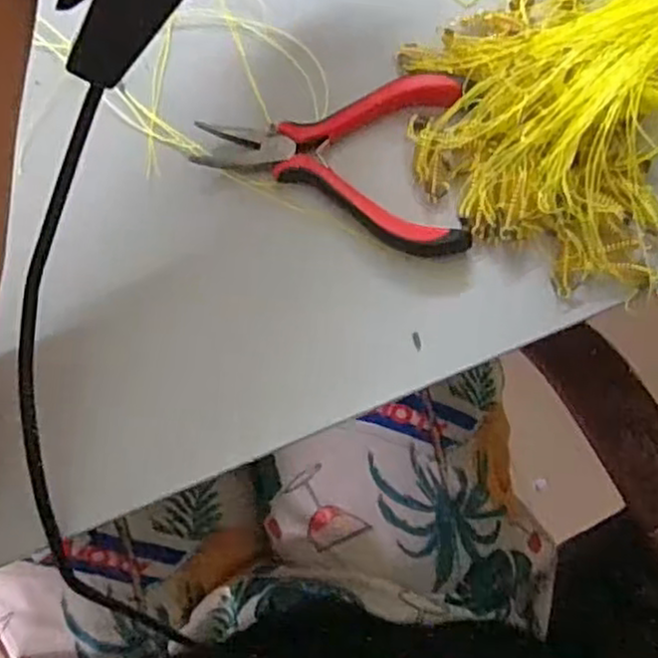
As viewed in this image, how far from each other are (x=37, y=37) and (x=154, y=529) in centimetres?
35.3

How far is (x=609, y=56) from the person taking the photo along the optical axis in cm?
28.8

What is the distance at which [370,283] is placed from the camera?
308mm

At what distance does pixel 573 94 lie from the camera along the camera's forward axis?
289 millimetres

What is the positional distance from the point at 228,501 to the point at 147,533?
5.8cm

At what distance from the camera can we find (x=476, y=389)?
19.84 inches

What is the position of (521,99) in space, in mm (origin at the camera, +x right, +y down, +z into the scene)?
(79, -94, 295)

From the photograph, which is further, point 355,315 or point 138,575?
point 138,575

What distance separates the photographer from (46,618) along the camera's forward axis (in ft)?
1.575

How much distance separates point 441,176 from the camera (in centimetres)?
30.9

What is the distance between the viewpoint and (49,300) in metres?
0.291

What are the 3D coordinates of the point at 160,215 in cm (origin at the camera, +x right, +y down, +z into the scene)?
(-7.1, -4.8, 30.7)

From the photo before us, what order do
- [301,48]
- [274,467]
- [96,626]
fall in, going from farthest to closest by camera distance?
[274,467]
[96,626]
[301,48]

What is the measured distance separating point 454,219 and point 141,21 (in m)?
0.146

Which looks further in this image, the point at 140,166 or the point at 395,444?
the point at 395,444

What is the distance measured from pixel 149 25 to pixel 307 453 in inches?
13.45

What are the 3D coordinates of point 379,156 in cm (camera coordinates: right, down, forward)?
(2.2, -7.4, 31.1)

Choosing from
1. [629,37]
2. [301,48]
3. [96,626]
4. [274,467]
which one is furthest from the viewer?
[274,467]

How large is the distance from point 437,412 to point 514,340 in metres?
0.196

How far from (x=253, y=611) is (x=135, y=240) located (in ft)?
0.888

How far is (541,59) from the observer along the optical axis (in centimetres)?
29.5

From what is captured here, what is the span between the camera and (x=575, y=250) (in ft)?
0.983

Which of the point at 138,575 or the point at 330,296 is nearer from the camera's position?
the point at 330,296
